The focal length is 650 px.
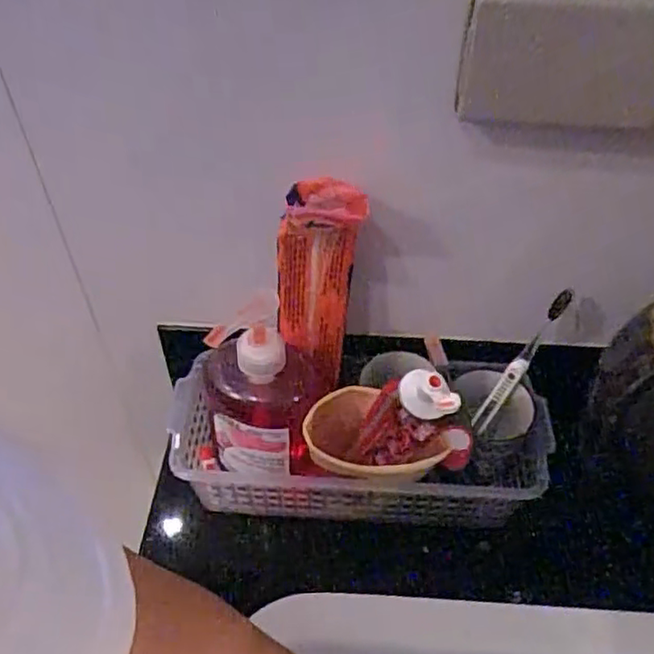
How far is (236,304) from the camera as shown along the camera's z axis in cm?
55.8

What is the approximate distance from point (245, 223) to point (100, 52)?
16.0 cm

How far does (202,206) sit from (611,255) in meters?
0.308

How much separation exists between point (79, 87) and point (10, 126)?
101mm

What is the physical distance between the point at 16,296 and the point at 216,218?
0.820 feet

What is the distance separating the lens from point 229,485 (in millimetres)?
521

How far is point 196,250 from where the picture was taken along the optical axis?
51.5 centimetres

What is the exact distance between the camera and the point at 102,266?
55.5 cm

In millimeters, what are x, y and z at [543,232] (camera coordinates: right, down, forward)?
(163, -71, 488)

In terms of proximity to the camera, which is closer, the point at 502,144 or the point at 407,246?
the point at 502,144

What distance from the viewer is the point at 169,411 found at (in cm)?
68.8

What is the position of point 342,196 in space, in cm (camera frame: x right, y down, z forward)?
(1.0, -8.6, 42.5)

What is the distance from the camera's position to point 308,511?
546 millimetres

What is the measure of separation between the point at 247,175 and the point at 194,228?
0.099 meters

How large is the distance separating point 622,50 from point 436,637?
35.1cm

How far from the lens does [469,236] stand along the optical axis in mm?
493

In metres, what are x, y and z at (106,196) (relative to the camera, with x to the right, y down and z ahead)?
(-0.163, -0.097, 0.481)

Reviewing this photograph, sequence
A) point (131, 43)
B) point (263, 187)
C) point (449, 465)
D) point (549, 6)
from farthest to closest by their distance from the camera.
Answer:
point (449, 465) → point (263, 187) → point (549, 6) → point (131, 43)

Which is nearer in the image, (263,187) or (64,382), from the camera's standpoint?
(263,187)

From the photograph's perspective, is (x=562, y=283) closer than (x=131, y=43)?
No

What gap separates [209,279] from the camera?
1.784 ft

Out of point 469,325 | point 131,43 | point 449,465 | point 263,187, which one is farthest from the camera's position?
point 469,325

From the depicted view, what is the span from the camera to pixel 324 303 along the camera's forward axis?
1.648 feet
